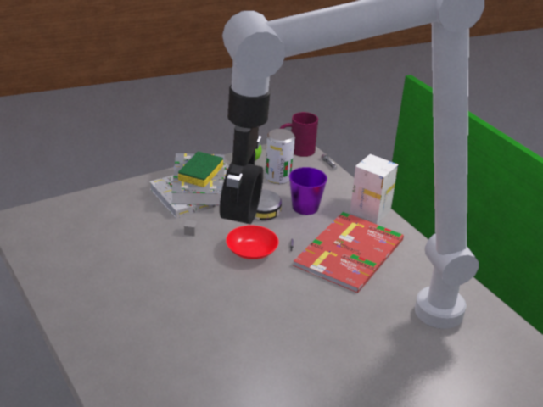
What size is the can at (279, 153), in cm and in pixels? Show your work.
Actual size ≈ 13.2 cm
Edges: (278, 183), (281, 129)
Apparent size = sqrt((281 - 278)^2 + (183 - 129)^2) = 54 px
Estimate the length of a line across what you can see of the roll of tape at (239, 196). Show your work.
Actual size ≈ 9.0 cm
Edges: (235, 220), (246, 165)
Apparent size = sqrt((246 - 235)^2 + (220 - 165)^2) = 56 px
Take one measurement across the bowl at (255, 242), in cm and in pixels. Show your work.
Actual size ≈ 11.0 cm
Edges: (226, 242), (277, 242)
Apparent size = 277 - 226 = 51 px
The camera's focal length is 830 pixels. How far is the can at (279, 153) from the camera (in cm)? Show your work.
Distance from the camera = focal length * actual size / apparent size = 830 * 13.2 / 54 = 202.9 cm
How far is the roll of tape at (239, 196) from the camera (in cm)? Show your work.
Distance from the camera = focal length * actual size / apparent size = 830 * 9.0 / 56 = 133.4 cm
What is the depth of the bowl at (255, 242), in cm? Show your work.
Distance from the camera = focal length * actual size / apparent size = 830 * 11.0 / 51 = 179.0 cm
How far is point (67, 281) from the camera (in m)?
1.675
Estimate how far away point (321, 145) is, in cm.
395.8
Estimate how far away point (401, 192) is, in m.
2.489
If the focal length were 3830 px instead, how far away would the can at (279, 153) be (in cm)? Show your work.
Distance from the camera = focal length * actual size / apparent size = 3830 * 13.2 / 54 = 936.2 cm
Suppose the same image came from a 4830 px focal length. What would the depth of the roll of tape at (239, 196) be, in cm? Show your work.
Distance from the camera = focal length * actual size / apparent size = 4830 * 9.0 / 56 = 776.2 cm
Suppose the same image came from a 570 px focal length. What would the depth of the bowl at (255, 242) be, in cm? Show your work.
Distance from the camera = focal length * actual size / apparent size = 570 * 11.0 / 51 = 122.9 cm
